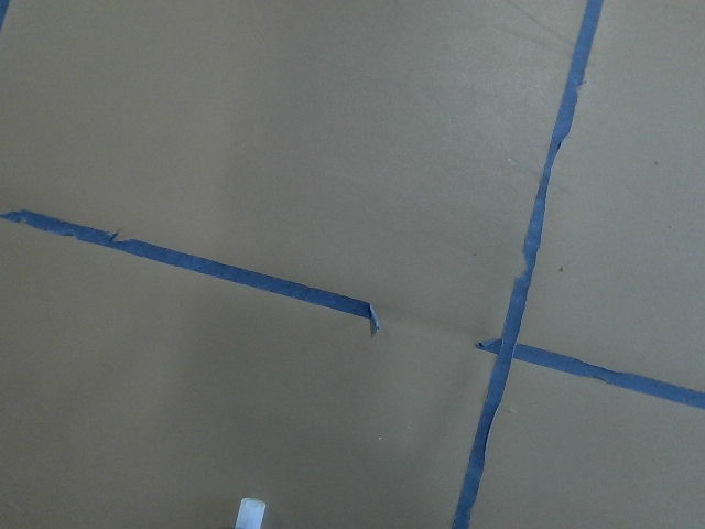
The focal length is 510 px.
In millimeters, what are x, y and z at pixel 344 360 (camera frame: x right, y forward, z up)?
(-6, 329, -63)

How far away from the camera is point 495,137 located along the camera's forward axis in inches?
13.20

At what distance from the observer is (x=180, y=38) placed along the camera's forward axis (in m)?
0.352

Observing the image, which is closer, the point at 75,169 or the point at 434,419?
the point at 434,419

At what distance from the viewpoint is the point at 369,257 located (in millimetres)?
334

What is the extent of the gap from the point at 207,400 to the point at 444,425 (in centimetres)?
15.4

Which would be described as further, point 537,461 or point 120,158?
point 120,158

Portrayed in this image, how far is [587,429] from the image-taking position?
31.8 centimetres

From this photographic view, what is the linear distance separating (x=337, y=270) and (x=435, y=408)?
10.8 cm

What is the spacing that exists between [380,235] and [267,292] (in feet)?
0.274

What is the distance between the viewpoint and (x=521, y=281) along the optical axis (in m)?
0.327

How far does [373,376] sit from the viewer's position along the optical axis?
328 millimetres

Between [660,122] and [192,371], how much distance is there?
34.6 centimetres

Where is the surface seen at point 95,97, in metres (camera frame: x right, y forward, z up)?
(-0.179, 0.352, 0.114)

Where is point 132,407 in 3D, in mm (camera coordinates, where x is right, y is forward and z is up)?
(-145, 334, -95)

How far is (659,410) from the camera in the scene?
0.317 metres

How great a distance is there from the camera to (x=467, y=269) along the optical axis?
330mm

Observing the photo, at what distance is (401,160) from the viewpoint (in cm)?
33.7

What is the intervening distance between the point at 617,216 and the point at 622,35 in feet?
0.397

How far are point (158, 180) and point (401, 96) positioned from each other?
0.174 metres
